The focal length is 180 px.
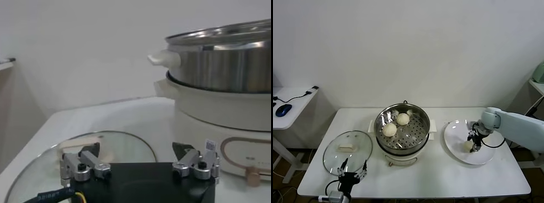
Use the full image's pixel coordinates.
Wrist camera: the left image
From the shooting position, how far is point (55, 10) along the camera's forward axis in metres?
0.568

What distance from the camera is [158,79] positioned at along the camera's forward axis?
670 mm

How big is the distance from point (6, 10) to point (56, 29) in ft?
0.536

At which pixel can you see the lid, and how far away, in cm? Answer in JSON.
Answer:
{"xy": [120, 145], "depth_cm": 41.7}

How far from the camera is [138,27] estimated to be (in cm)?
60.3

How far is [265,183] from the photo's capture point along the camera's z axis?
28.0cm

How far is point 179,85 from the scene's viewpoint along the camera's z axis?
1.017 ft

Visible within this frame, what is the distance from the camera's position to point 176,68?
31.6 centimetres

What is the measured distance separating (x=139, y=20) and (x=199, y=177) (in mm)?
554

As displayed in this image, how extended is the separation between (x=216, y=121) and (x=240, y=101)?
5.0cm

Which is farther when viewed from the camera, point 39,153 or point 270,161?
point 39,153

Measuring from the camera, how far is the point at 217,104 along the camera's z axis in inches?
10.60

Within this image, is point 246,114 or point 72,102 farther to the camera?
point 72,102

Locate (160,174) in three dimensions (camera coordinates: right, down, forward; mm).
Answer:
(20, 60, 150)

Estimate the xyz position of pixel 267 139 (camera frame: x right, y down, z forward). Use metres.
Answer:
(0.178, 0.052, 0.251)

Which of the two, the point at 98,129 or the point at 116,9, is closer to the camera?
the point at 98,129

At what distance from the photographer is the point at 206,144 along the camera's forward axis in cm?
30.5

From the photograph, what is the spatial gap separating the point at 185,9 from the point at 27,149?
62.8cm
